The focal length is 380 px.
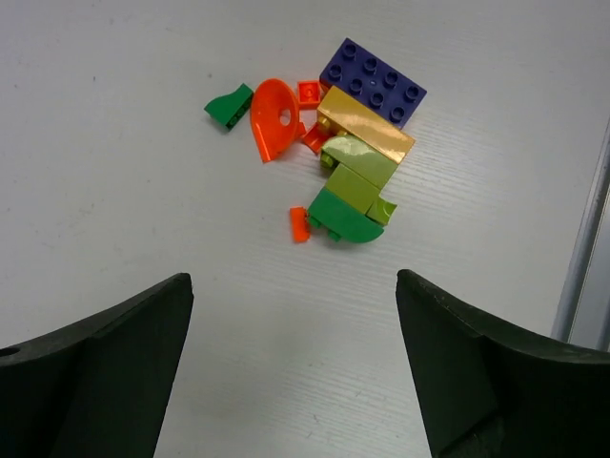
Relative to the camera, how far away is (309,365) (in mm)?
266

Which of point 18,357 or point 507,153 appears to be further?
point 507,153

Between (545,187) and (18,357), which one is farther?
(545,187)

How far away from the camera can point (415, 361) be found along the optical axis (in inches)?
4.95

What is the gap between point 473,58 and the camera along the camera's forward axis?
26.4 cm

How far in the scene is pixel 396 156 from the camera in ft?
0.77

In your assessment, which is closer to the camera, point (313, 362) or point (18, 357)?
point (18, 357)

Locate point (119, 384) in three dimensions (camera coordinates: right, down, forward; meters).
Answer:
(-0.047, 0.038, 0.093)

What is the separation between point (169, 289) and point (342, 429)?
0.20 metres

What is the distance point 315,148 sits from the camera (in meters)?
0.27

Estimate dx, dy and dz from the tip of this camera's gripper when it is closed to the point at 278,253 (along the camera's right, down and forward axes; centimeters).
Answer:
(-1.5, -0.4, 11.8)

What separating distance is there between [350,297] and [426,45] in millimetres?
186

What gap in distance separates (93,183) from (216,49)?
13.2 cm

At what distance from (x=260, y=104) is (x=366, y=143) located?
0.267ft

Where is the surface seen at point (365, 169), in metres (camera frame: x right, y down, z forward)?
(0.037, -0.039, 0.236)

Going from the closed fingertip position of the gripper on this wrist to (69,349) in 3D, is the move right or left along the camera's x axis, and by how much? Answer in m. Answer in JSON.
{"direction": "left", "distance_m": 0.044}

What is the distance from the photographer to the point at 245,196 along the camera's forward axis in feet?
0.88

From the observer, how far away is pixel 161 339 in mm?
119

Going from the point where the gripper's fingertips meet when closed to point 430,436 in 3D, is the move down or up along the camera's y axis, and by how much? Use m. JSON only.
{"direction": "down", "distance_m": 0.042}

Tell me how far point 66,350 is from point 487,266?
0.838 ft

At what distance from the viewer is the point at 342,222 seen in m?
0.24

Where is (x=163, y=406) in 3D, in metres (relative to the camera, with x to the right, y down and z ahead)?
(-0.046, 0.056, 0.120)

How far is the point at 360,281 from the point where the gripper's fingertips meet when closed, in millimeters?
125

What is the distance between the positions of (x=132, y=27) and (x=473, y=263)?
299mm

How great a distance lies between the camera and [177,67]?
10.68 inches
